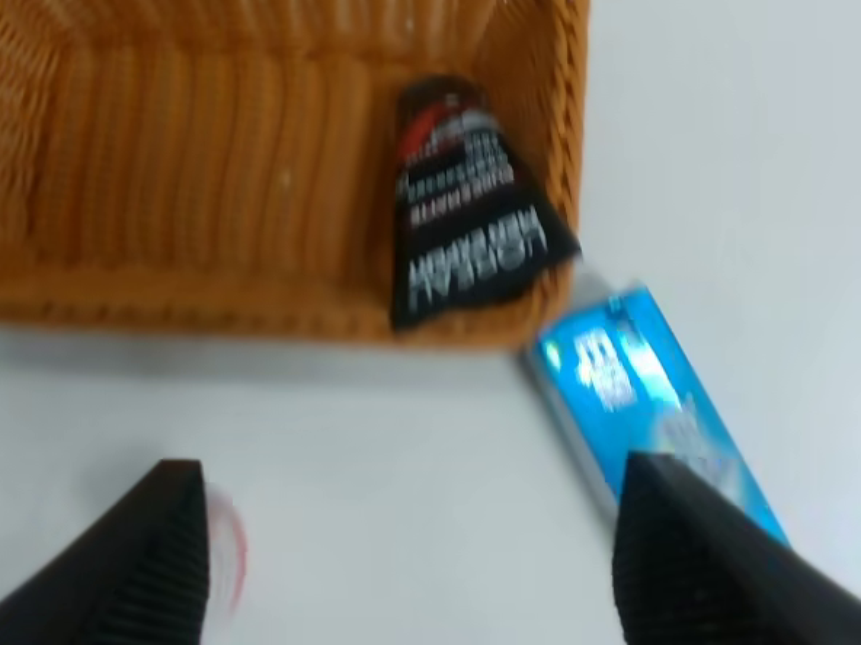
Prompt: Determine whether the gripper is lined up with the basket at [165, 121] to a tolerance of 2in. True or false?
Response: False

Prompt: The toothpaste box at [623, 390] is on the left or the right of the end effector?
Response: Right, as far as I can tell.

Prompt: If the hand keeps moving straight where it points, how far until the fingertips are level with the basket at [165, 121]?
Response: Roughly 13.6in ahead of the tips.

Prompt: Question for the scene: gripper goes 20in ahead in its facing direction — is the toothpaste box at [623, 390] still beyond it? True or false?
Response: False

